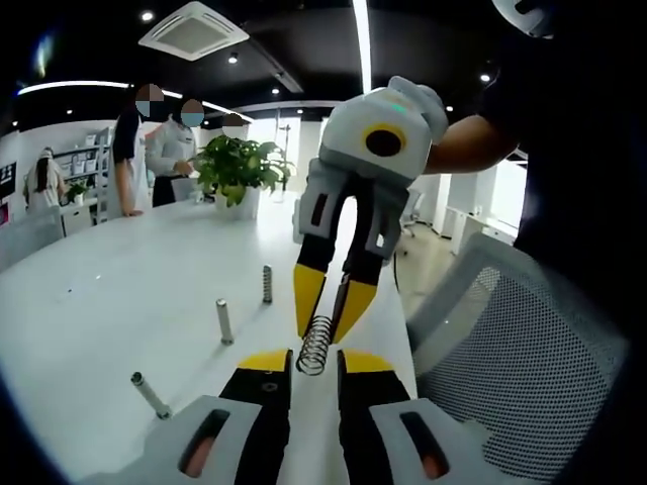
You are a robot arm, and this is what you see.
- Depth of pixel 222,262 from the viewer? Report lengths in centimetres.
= 42
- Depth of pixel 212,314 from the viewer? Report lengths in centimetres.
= 26
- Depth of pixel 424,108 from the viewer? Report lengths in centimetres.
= 11
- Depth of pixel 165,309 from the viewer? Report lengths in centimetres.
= 24
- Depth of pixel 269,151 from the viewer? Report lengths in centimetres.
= 71
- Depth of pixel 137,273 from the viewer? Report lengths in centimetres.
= 31
